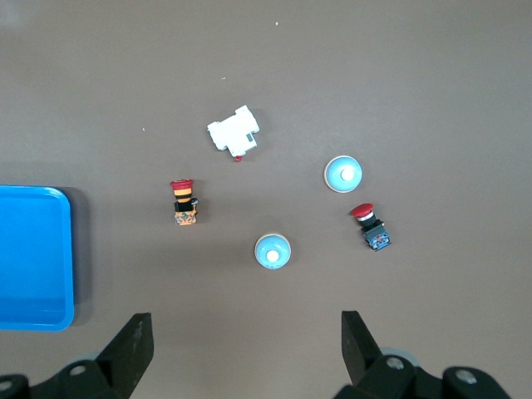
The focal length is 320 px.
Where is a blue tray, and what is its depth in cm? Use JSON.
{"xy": [36, 237], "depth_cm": 59.0}
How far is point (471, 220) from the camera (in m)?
0.569
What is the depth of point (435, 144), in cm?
55.7
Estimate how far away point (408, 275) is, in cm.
58.4
